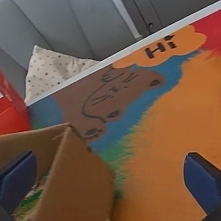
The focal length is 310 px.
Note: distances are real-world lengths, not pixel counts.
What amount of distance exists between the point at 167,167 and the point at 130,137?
0.075 m

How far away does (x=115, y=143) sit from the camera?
0.377 m

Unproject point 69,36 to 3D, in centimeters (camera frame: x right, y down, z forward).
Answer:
(-13.0, -23.4, 94.7)

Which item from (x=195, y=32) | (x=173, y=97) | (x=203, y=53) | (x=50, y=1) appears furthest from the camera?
(x=50, y=1)

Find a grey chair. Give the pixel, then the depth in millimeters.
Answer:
(51, 17), 924 millimeters

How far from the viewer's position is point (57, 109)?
20.09 inches

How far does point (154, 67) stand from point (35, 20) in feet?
1.942

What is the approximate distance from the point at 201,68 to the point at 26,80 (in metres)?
0.601

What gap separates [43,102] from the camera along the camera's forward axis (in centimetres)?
55.8

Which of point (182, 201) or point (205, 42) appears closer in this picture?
point (182, 201)

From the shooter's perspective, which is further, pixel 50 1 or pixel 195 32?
pixel 50 1

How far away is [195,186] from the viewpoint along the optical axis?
0.119 metres

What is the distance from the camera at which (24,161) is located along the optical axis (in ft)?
0.417

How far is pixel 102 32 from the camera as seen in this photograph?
37.21 inches

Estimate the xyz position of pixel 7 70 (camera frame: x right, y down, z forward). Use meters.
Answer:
(-0.300, -0.112, 0.854)

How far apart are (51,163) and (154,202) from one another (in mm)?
110

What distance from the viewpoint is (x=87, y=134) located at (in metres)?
0.419

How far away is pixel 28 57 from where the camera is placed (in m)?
0.898
